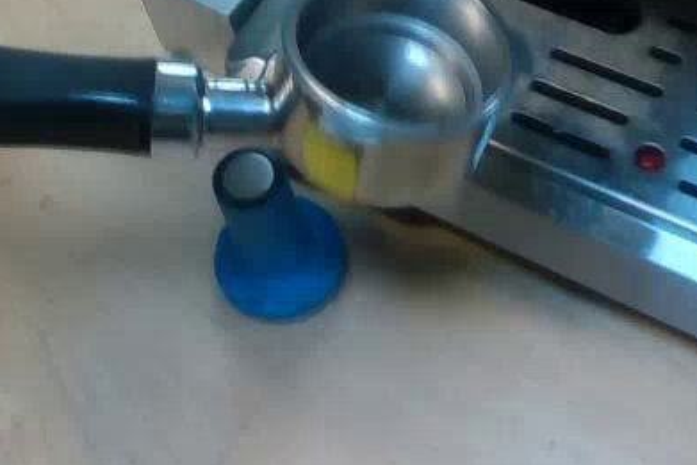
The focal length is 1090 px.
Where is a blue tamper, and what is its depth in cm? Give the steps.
Position in the image: (277, 239)
Edge pixels: (219, 236), (340, 233)
Size in pixels = √((340 - 219)² + (236 - 233)²) = 121 px
Physical size ≈ 4.6 cm
Depth = focal length × physical size / size in pixels = 1090 × 4.6 / 121 = 41.4 cm
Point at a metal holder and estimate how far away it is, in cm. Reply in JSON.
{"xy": [398, 79], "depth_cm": 30.2}
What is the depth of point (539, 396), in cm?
38.7
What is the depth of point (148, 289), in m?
0.425
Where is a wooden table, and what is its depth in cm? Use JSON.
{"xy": [50, 319], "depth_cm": 42.3}
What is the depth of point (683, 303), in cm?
35.6
